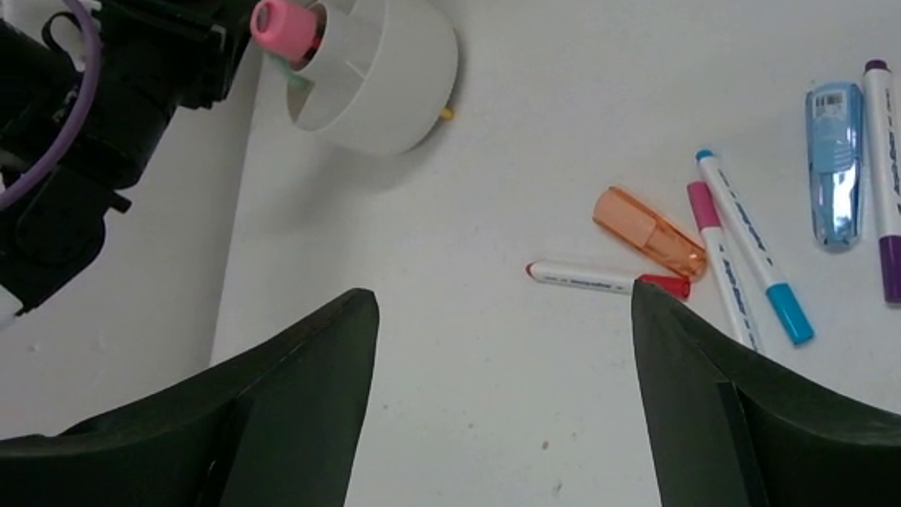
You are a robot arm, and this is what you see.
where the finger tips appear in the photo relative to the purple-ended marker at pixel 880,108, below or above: below
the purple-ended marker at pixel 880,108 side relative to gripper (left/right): right
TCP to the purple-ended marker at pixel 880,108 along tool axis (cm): 16.5
